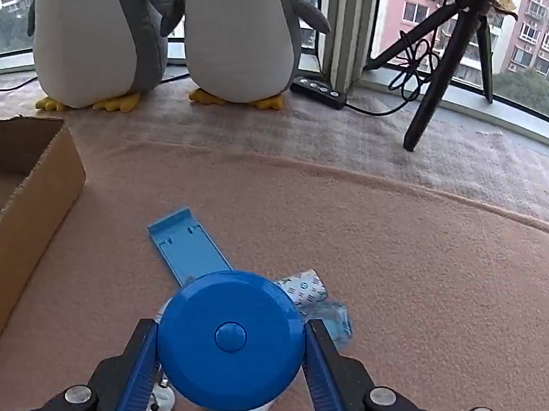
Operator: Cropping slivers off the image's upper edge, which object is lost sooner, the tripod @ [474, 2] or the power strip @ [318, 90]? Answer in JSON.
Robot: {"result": "the tripod"}
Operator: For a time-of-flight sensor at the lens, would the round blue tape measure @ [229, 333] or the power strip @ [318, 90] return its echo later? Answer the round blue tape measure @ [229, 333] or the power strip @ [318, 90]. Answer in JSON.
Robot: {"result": "the power strip"}
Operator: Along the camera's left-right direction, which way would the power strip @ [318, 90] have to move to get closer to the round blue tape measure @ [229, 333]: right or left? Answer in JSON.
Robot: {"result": "left"}
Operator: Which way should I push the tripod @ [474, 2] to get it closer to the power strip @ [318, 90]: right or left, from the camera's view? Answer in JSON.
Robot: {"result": "left"}
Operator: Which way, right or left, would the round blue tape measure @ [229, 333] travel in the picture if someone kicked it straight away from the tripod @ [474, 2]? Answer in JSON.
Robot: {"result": "left"}
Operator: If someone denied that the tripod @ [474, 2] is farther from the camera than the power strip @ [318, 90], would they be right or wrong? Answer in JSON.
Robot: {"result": "right"}
